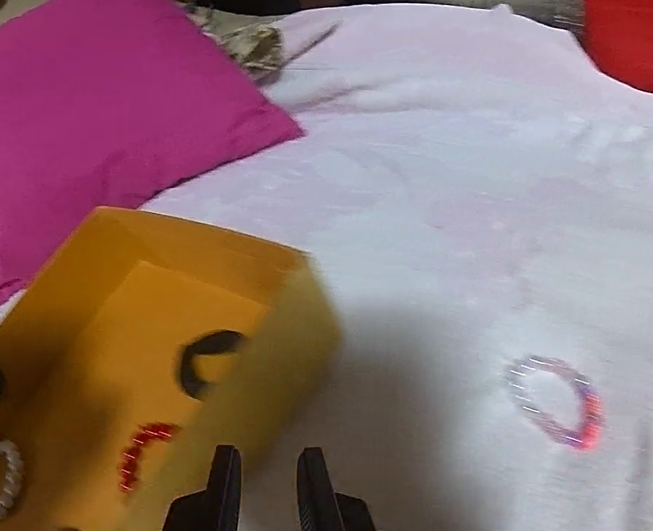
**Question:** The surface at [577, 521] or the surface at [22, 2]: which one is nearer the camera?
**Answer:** The surface at [577, 521]

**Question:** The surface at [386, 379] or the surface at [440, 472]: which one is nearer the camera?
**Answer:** The surface at [440, 472]

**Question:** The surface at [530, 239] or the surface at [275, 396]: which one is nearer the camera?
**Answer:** The surface at [275, 396]

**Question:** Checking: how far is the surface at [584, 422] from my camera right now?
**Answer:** 7.2 inches

